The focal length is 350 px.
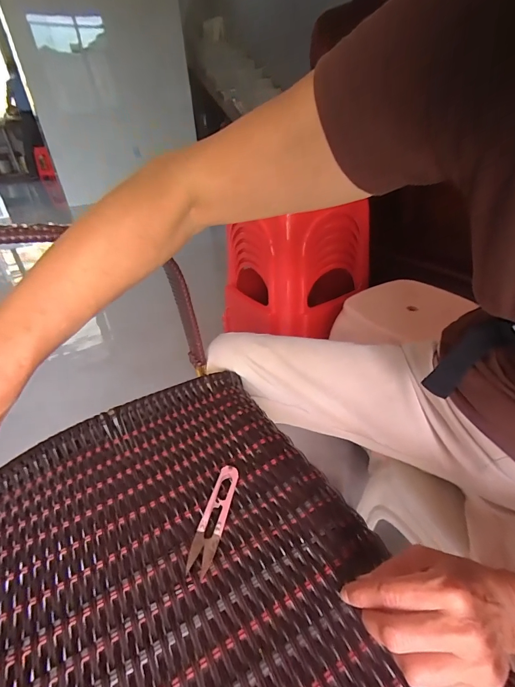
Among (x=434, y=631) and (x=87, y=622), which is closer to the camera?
(x=434, y=631)

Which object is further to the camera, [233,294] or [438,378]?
[233,294]

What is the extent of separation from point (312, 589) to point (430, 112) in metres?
0.33

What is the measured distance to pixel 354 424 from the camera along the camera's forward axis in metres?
0.48

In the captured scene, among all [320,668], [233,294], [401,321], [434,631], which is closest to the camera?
[434,631]

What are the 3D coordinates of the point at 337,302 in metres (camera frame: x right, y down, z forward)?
(0.224, -0.116, 0.965)

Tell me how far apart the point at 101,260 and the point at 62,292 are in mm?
33

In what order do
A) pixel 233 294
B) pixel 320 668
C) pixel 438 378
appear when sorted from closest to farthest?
pixel 320 668 < pixel 438 378 < pixel 233 294

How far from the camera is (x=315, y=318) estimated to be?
36.55 inches

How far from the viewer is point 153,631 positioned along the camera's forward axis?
0.834ft

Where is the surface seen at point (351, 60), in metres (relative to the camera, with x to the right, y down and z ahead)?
(0.053, -0.158, 0.192)

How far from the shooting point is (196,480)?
14.26 inches

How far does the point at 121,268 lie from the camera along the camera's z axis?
247 millimetres

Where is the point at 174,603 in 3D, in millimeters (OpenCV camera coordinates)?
(-64, 202, 268)

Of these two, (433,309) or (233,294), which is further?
(233,294)

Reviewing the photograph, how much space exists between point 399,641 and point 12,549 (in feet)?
1.05

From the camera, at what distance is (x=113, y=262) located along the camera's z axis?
0.793 ft

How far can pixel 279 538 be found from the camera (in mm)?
307

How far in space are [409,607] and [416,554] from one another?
5.2 centimetres

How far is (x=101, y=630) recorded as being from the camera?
0.26m

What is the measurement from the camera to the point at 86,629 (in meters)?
0.26

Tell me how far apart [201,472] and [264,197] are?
0.28m

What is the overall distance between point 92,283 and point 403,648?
30.6 centimetres
